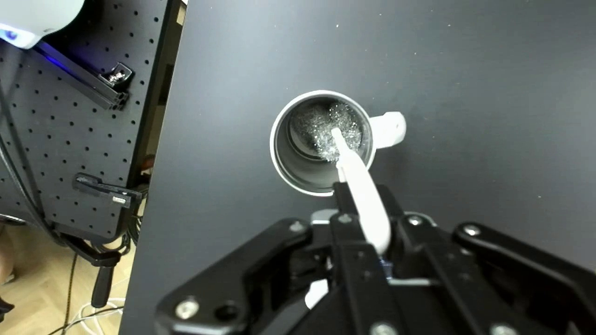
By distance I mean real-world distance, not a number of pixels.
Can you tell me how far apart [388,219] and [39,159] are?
583 mm

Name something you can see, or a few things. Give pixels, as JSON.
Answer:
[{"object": "silver bottle", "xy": [301, 171]}, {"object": "brush", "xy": [356, 177]}]

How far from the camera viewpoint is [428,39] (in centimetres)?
47.1

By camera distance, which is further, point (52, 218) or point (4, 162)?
point (52, 218)

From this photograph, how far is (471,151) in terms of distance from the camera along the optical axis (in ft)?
1.63

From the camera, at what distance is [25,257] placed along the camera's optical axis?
4.601 feet

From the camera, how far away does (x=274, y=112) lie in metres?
0.50

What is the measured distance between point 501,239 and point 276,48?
0.43m

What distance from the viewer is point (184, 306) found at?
3.29 inches

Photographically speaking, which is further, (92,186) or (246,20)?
(92,186)

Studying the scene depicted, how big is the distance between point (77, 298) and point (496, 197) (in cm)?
161.1

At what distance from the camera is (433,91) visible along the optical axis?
484 millimetres

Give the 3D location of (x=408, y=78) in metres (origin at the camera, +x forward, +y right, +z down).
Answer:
(0.482, 0.154, -0.128)

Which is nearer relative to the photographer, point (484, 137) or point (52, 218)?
point (484, 137)

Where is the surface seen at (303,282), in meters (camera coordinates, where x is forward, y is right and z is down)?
(0.123, 0.001, 0.041)

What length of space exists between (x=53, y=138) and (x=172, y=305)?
0.56 meters

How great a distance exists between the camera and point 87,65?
0.50 m

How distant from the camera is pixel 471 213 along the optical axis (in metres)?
0.52
